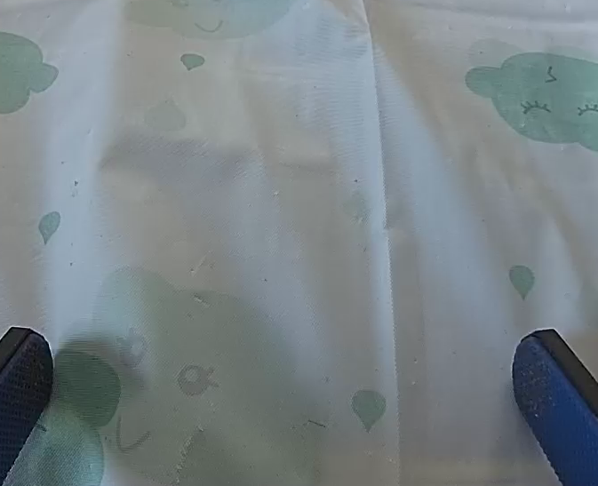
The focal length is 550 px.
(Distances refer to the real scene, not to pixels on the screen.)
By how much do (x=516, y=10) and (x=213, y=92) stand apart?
11.9 cm

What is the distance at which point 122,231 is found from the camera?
5.02 inches

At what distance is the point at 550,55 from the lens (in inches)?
6.59

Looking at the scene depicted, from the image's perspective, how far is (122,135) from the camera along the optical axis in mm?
142

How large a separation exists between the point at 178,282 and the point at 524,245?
85 millimetres

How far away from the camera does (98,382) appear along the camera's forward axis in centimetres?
11.0

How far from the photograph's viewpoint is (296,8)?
168 mm

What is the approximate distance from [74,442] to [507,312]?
10.0cm

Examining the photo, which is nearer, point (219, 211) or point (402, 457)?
point (402, 457)

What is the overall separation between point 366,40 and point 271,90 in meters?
0.036

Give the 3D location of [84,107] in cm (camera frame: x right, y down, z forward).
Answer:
(-6.2, -3.9, 14.7)

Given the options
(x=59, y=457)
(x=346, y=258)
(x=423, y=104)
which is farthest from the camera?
(x=423, y=104)

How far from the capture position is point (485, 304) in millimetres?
122

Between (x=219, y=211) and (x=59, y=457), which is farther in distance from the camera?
(x=219, y=211)

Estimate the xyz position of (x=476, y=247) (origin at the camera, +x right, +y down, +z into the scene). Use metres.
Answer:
(0.043, 0.002, 0.129)

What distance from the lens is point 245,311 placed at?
0.119 metres

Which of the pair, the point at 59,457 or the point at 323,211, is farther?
the point at 323,211

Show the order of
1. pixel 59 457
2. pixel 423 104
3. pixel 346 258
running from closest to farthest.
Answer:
pixel 59 457, pixel 346 258, pixel 423 104

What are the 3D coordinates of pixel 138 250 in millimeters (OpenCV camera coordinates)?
(-38, 2, 125)

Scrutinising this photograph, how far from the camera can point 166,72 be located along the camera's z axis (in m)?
0.154

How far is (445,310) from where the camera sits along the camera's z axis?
12.1cm

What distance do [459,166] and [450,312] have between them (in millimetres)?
42

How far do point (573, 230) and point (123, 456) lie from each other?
12.1 centimetres
